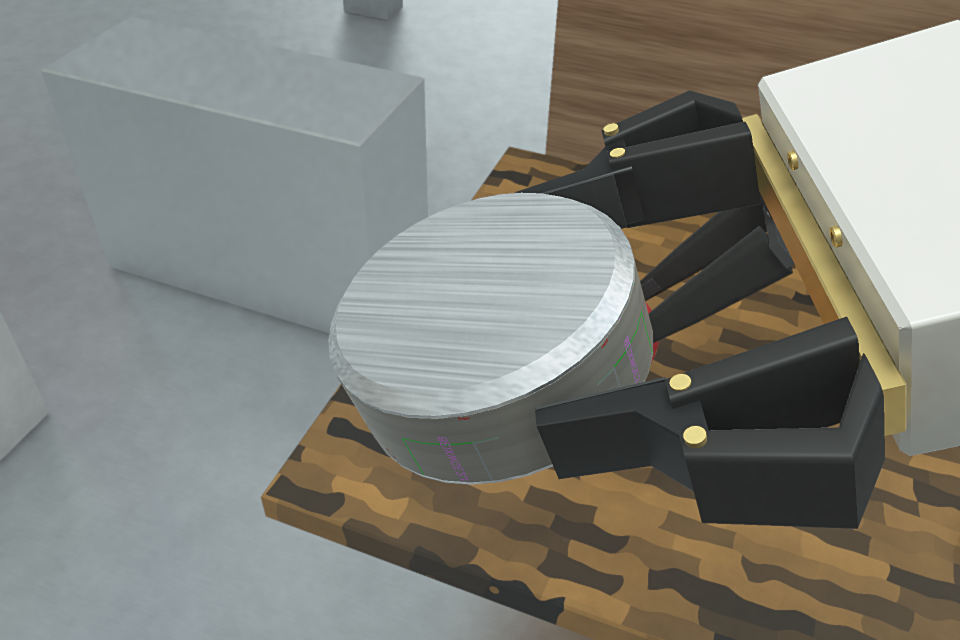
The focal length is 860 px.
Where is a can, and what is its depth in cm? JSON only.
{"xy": [489, 332], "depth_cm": 21.0}
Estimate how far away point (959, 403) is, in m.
0.18
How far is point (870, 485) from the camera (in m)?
0.18
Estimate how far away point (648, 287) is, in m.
0.58
